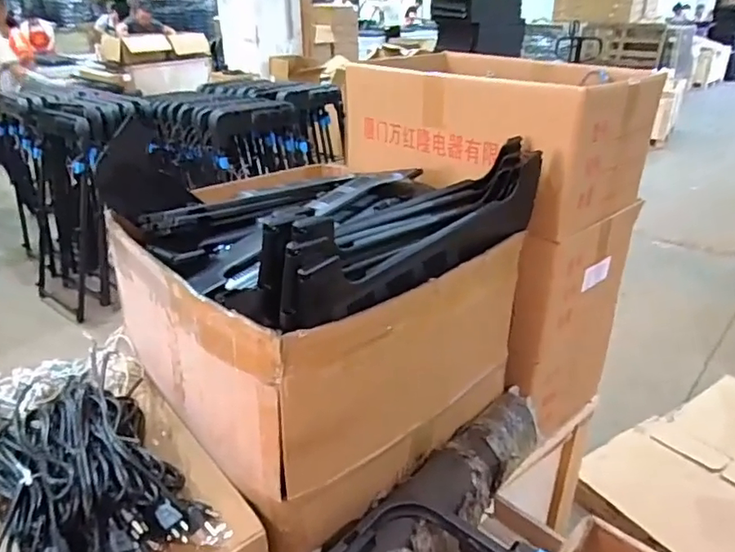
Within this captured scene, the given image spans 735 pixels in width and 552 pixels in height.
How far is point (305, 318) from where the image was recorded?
64.1 cm

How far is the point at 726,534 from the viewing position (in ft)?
5.821

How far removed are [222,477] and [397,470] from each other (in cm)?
28.3

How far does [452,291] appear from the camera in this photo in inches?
32.19

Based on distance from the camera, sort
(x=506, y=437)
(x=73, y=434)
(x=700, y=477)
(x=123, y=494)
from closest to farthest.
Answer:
(x=123, y=494) → (x=73, y=434) → (x=506, y=437) → (x=700, y=477)

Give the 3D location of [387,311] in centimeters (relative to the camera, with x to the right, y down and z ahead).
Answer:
(2.6, 4.7, 72.3)

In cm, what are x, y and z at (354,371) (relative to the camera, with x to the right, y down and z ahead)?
(-1.7, 12.7, 73.0)

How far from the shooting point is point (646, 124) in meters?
1.056

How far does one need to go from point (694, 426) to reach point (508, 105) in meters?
1.794

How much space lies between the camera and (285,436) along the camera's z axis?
703 millimetres

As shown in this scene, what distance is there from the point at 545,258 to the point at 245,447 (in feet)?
1.932

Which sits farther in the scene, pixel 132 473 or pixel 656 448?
pixel 656 448

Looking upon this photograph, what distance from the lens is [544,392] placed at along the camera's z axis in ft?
3.703

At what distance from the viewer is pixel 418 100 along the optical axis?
1068 millimetres

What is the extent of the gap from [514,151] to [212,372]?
591mm

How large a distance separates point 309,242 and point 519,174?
42.7cm

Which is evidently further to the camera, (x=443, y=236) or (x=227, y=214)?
(x=227, y=214)

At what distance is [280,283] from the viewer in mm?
636

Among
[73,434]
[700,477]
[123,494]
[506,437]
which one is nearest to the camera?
[123,494]

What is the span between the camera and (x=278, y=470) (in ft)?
2.399

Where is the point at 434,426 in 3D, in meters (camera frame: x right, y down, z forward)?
(0.112, 0.253, 0.926)

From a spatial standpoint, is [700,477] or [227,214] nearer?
[227,214]

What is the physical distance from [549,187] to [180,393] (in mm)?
698
